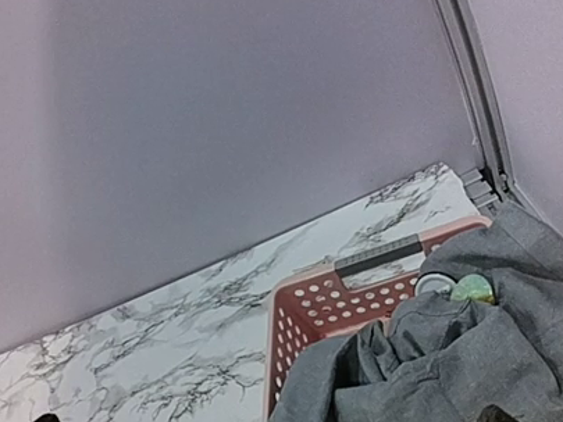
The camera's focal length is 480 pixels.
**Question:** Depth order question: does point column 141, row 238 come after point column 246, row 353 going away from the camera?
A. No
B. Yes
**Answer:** B

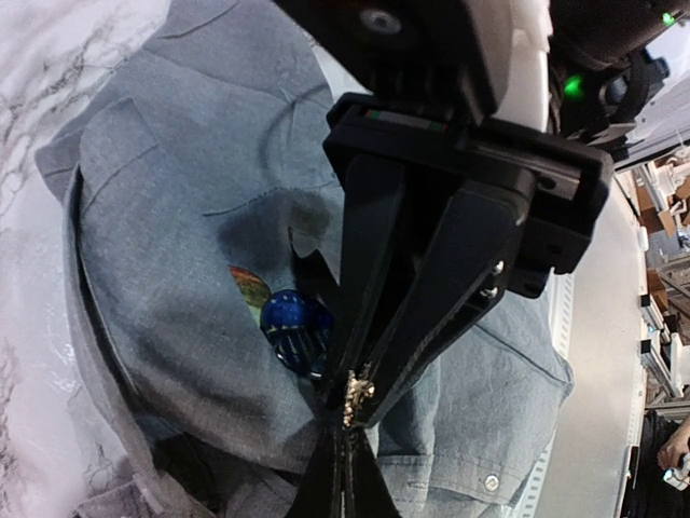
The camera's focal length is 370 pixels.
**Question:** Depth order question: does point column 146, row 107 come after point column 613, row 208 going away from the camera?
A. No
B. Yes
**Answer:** A

